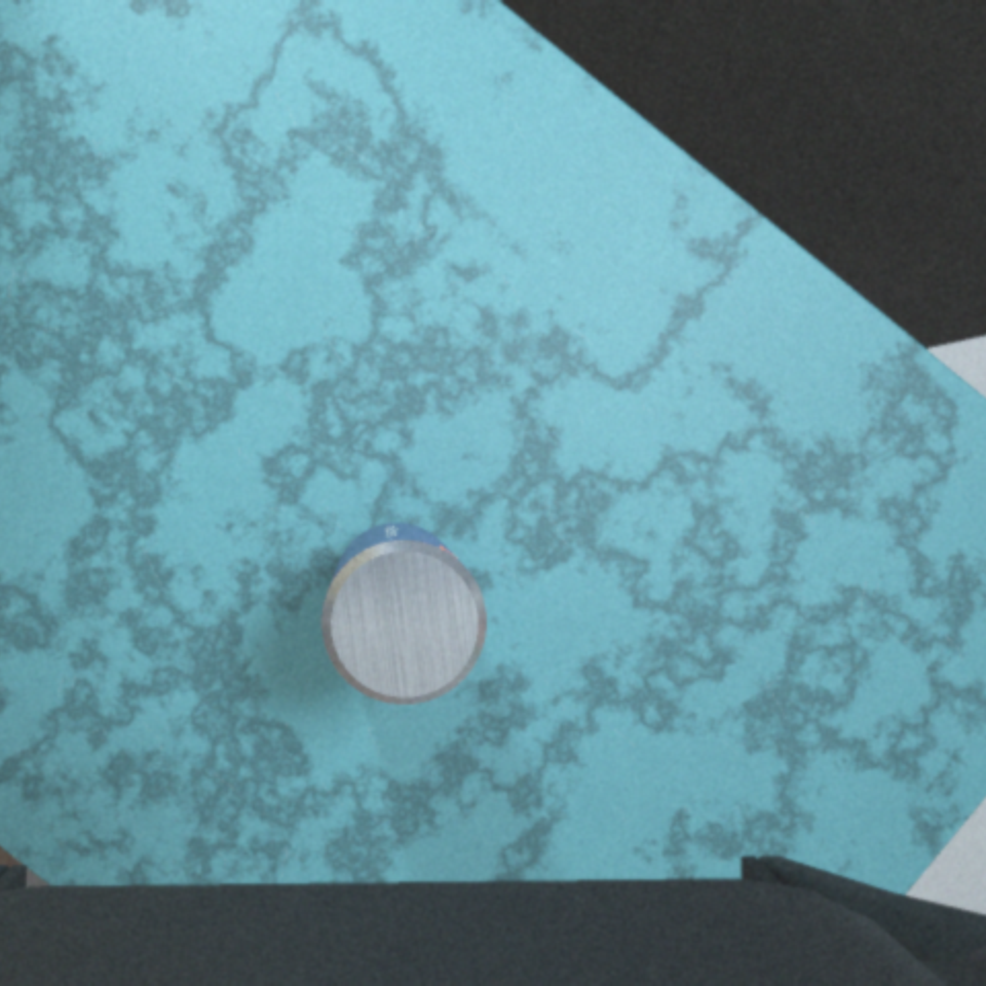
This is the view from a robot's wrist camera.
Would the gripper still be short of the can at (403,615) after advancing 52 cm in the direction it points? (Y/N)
N
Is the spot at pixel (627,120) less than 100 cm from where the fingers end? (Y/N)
Y
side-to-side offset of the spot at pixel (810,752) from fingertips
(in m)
right by 0.233
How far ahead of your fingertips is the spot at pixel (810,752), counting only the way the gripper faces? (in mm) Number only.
333
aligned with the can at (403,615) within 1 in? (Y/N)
Y
